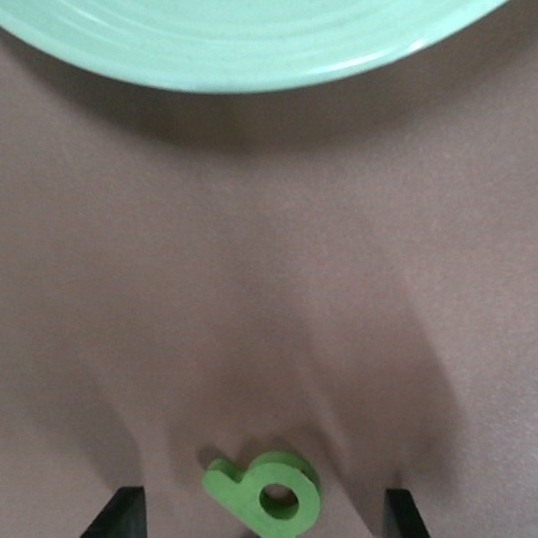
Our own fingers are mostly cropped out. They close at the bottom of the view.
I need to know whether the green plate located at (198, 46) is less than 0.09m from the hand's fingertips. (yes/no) no
